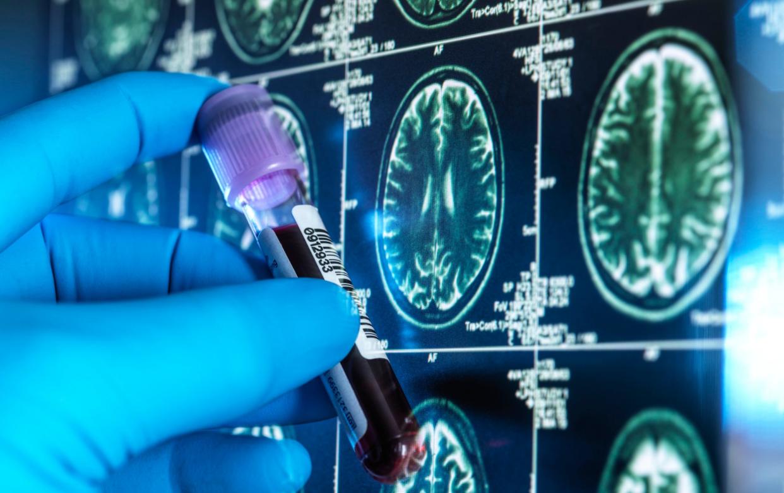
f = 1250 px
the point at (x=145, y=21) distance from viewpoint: 31.2cm.
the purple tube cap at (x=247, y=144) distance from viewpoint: 23.5cm.
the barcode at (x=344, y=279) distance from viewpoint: 23.3cm.
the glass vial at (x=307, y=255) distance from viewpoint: 23.2cm.
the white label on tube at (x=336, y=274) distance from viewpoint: 23.3cm.
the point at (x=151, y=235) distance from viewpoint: 26.2cm.
